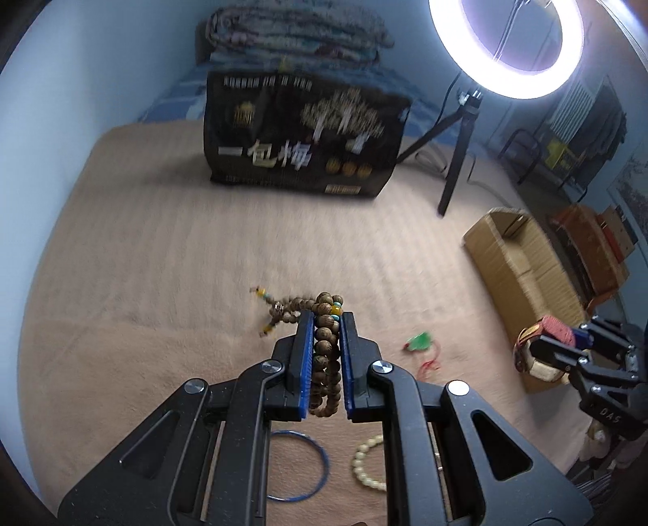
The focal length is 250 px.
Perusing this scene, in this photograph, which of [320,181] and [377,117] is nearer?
[377,117]

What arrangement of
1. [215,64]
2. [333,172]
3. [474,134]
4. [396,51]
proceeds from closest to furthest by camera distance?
[333,172] < [215,64] < [396,51] < [474,134]

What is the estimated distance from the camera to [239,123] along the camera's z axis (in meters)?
0.239

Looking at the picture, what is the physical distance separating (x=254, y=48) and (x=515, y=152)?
7.737 ft

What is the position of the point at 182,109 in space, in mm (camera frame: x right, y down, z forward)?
(-327, -337, 433)

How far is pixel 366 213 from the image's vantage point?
12.58 inches

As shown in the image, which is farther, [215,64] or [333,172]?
[215,64]

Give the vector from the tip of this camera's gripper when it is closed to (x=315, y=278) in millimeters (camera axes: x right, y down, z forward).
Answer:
(-10, -12, 117)

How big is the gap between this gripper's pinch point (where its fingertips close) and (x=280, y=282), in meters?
0.115

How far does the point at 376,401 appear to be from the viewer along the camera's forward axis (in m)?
0.067

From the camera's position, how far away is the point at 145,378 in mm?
152

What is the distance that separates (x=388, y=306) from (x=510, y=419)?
22.4 cm

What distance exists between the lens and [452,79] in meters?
1.234

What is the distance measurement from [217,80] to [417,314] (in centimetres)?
33.0

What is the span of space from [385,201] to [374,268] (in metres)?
0.120

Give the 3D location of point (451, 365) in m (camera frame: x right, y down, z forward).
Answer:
(0.133, 0.116, 0.220)

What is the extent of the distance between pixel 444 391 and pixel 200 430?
75 millimetres

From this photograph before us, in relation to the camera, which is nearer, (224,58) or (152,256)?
(152,256)

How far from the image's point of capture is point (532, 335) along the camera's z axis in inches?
5.23

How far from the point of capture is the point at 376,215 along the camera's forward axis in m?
0.320

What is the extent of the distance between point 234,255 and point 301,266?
0.070 m

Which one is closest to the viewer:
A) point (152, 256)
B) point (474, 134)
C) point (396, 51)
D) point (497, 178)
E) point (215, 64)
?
point (152, 256)

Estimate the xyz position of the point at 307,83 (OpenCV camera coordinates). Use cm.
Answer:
(-1.9, -18.1, 21.6)

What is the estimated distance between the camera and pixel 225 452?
1.63 inches

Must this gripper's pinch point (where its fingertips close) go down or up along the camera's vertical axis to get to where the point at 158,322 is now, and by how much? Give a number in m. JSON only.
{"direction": "down", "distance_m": 0.025}

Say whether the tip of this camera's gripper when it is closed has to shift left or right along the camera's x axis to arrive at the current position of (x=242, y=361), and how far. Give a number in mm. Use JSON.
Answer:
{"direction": "left", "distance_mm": 69}

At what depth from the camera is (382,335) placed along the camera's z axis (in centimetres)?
22.7
